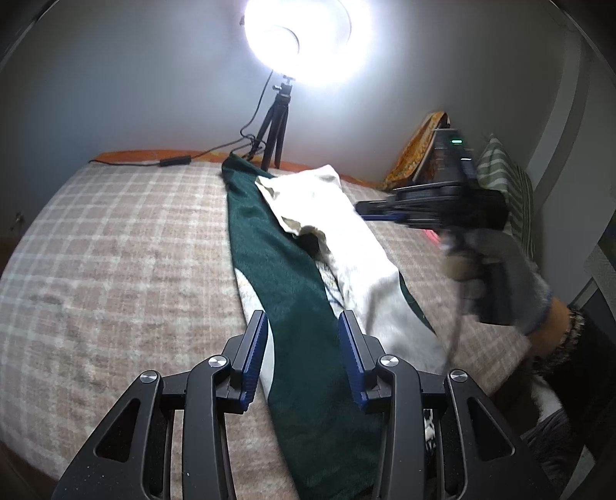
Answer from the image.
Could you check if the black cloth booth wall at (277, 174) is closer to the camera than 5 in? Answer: not in frame
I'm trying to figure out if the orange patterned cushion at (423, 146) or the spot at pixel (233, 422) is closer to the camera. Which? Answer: the spot at pixel (233, 422)
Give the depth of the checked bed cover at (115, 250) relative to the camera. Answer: 8.9 in
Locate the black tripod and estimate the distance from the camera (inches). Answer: (275, 127), 17.0 in
